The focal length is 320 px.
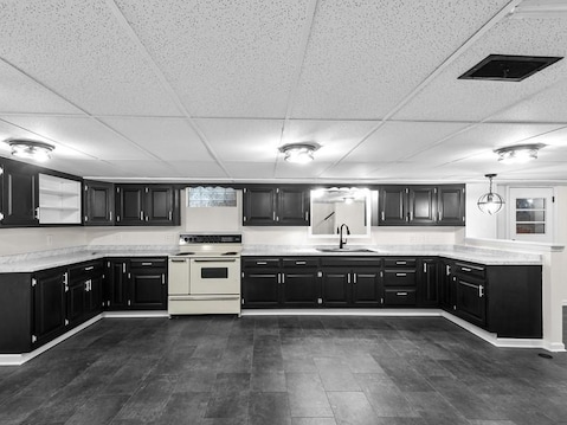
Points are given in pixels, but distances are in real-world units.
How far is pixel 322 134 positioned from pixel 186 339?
301 centimetres

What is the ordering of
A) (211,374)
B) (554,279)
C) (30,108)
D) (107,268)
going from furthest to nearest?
1. (107,268)
2. (554,279)
3. (211,374)
4. (30,108)

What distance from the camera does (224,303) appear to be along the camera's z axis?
16.0 ft

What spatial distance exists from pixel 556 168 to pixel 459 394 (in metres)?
3.30

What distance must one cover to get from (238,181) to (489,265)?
371 cm

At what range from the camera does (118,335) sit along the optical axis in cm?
399

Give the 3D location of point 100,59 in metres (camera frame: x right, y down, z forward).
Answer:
(-0.80, -0.66, 1.37)

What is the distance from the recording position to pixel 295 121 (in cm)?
221

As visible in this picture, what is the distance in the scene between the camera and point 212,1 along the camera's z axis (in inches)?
40.6

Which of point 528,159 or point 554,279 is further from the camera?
point 554,279

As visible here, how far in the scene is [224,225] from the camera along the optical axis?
542 cm

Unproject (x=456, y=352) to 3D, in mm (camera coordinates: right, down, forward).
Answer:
(1934, 1578, 3579)

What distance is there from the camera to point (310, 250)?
5444mm

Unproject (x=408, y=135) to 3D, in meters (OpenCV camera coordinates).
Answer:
(1.01, -0.62, 2.64)

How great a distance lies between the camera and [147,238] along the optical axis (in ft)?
17.9

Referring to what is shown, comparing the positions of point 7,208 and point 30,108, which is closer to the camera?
point 30,108

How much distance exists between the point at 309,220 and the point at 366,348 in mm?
2360

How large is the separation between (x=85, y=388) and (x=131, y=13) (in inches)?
116

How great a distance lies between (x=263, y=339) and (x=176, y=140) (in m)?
2.58

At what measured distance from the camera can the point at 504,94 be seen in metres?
1.81

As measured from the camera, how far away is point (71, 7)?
105cm

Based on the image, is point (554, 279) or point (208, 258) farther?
point (208, 258)

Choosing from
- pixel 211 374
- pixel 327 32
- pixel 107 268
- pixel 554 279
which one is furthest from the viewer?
pixel 107 268
